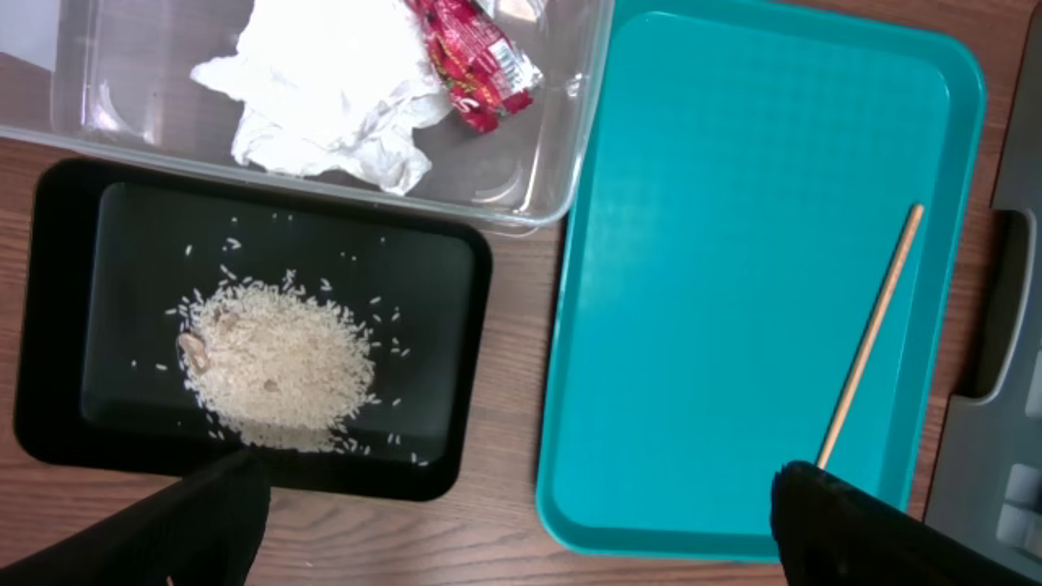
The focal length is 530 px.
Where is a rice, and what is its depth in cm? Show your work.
Pixel: (284, 381)
Endpoints: (206, 357), (371, 376)
Size in pixels = sqrt((371 - 206)**2 + (376 - 357)**2) = 166 px
Real size ~ 11.2 cm
Distance = focal length * real size / size in pixels = 530 * 11.2 / 166 = 35.8 cm
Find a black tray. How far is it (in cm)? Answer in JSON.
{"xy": [109, 414], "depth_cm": 36.0}
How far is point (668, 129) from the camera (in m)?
0.385
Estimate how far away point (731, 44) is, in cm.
38.4
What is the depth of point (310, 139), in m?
0.334
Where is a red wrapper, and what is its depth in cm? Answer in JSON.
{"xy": [490, 74], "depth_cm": 34.1}
